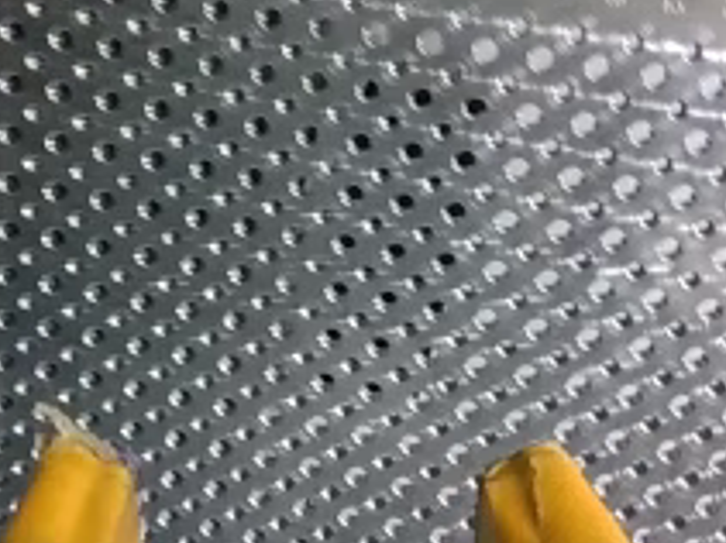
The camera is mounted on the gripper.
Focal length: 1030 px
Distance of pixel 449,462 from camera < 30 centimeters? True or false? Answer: False.
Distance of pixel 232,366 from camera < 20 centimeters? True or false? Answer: False.
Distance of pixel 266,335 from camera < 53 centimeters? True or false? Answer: True.
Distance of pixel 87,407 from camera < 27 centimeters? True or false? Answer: False.
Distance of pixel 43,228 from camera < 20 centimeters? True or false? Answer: False.
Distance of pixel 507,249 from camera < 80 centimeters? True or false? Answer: True.
